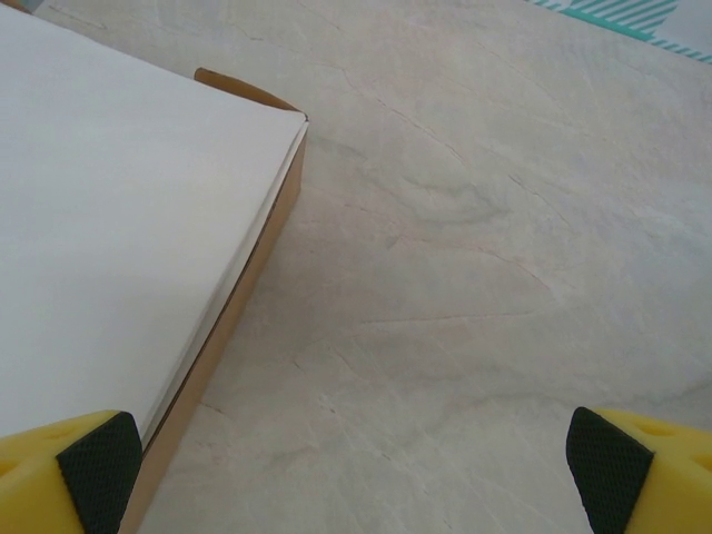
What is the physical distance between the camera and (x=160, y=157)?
0.571 ft

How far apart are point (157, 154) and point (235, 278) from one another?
62mm

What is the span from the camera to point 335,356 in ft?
0.71

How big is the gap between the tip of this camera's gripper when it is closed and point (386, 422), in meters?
0.12

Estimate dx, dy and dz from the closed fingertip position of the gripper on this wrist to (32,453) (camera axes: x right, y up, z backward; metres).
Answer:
(-0.053, 0.005, 0.022)

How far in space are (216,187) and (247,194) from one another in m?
0.01

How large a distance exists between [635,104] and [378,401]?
1.078 feet

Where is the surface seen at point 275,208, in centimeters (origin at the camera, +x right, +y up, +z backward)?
(-3.2, 2.6, -18.9)

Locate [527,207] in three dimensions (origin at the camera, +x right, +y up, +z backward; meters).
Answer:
(0.116, 0.040, -0.283)

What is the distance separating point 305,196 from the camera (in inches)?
10.01

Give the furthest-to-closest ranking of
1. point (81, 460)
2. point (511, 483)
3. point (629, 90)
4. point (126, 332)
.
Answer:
point (629, 90) → point (511, 483) → point (126, 332) → point (81, 460)

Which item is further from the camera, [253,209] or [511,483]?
[511,483]

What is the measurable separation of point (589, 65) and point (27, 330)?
0.42 metres

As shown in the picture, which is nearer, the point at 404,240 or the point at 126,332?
the point at 126,332

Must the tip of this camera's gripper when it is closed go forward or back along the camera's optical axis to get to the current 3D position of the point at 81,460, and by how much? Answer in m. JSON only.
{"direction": "back", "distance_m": 0.018}

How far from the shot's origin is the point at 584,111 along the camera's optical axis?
33.7 cm

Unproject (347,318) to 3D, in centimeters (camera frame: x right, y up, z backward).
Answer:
(-0.1, -2.6, -22.7)

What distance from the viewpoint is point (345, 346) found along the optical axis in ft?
0.72

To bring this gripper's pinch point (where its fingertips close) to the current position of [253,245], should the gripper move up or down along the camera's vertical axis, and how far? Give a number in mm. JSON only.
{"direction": "up", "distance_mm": 44}

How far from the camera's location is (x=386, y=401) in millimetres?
212

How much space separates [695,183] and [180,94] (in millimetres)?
361

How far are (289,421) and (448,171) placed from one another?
0.595ft

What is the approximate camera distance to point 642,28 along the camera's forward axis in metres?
0.42

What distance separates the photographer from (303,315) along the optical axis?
223 millimetres

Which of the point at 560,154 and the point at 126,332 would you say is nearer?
the point at 126,332

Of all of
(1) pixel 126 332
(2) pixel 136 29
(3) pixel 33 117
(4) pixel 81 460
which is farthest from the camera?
(2) pixel 136 29

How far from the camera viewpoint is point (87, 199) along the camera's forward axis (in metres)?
0.16
